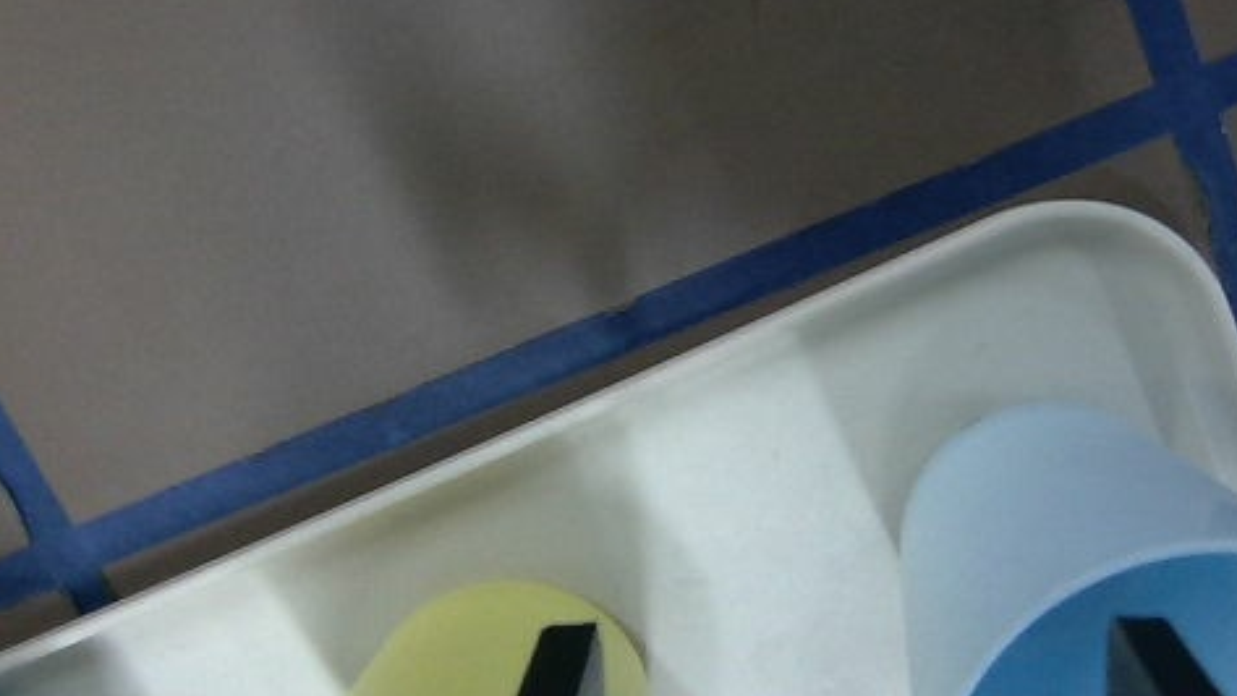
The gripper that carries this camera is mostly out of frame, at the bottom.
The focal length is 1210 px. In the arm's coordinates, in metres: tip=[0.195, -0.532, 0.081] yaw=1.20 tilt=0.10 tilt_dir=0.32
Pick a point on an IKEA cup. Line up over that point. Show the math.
IKEA cup: at (1065, 563)
Going straight down, the gripper lands at: (795, 448)
Gap right in the image ~ 0.031 m
Gap up in the image ~ 0.010 m, after correcting for the viewing angle (in raw pixels, the point is below the landing spot)
Image right, in the arm's axes = (cos(yaw), sin(yaw)) = (cos(1.20), sin(1.20)) = (0.362, 0.932)
Image up, in the arm's axes = (-sin(yaw), cos(yaw)) = (-0.932, 0.362)
Move = gap right * image right + gap up * image up = 0.031 * (0.362, 0.932) + 0.010 * (-0.932, 0.362) = (0.002, 0.033) m
Target = tip + move = (0.195, -0.532) + (0.002, 0.033) = (0.197, -0.499) m
Distance to move = sqrt(0.002**2 + 0.033**2) = 0.033 m
Already lined up (within 0.02 m)? 0.033 >= 0.02, so no
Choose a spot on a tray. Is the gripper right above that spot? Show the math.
Tray: at (751, 446)
Going straight down, the gripper lands at: (795, 448)
Gap right in the image ~ -0.009 m
Gap up in the image ~ 0.001 m
Image right, in the arm's axes = (cos(yaw), sin(yaw)) = (cos(1.20), sin(1.20)) = (0.362, 0.932)
Image up, in the arm's axes = (-sin(yaw), cos(yaw)) = (-0.932, 0.362)
Move = gap right * image right + gap up * image up = -0.009 * (0.362, 0.932) + 0.001 * (-0.932, 0.362) = (-0.004, -0.008) m
Target = tip + move = (0.195, -0.532) + (-0.004, -0.008) = (0.191, -0.540) m
Distance to move = sqrt((-0.004)**2 + (-0.008)**2) = 0.009 m
Lined up (within 0.02 m)? 0.009 < 0.02, so yes
